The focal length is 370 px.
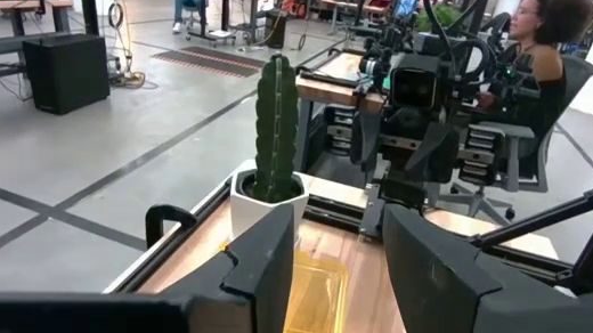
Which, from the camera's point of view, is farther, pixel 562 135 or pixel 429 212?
pixel 562 135

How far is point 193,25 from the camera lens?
5.912m

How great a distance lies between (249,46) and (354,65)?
4226mm

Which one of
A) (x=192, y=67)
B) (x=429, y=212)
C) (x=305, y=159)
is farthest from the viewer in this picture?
(x=192, y=67)

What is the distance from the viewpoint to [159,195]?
2286 millimetres

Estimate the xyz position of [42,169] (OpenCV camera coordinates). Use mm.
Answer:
(-1623, 18, 2413)

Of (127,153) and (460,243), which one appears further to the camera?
(127,153)

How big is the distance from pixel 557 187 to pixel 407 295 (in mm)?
3493

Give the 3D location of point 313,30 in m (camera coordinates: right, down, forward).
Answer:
(0.255, -2.068, 5.548)

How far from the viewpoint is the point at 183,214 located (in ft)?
2.310

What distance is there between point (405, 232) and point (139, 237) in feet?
6.749

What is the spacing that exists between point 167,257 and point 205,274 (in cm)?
63.6

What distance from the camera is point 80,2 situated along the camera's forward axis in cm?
384.6

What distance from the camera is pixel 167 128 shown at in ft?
10.338

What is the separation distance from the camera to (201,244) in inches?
27.28

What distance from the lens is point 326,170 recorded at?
101.10 inches

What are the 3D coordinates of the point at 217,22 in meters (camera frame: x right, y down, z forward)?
(-1.232, -2.253, 5.755)

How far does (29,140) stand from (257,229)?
3.269 metres

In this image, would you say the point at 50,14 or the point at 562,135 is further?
the point at 562,135

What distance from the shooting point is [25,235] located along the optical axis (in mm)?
1866

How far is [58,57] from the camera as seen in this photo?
2.988 m

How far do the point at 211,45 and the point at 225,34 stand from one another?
0.276m

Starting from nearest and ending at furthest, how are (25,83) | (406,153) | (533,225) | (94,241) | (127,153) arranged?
(406,153) < (533,225) < (94,241) < (127,153) < (25,83)
